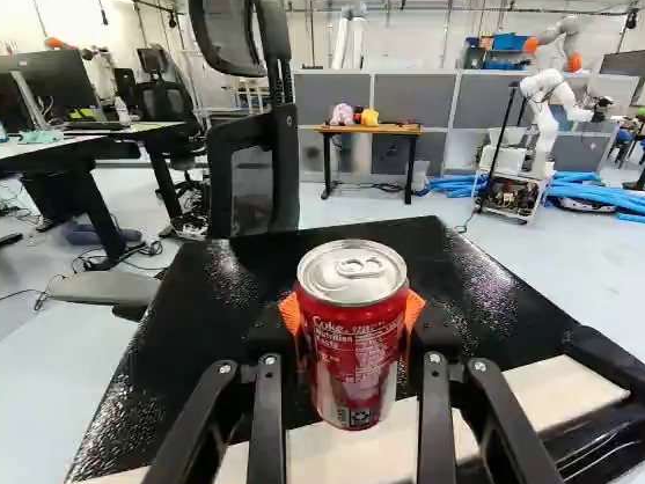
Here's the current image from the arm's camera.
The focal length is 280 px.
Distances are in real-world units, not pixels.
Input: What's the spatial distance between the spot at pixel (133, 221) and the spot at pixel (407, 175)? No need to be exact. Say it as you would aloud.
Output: Two hundred seventy centimetres
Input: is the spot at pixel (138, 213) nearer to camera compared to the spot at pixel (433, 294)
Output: Nope
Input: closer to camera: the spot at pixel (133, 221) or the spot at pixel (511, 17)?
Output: The spot at pixel (133, 221)
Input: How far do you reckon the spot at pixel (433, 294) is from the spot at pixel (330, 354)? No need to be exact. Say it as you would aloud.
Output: Twenty-four centimetres
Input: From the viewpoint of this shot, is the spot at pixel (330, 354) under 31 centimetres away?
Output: Yep
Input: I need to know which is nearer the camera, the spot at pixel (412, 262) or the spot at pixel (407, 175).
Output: The spot at pixel (412, 262)
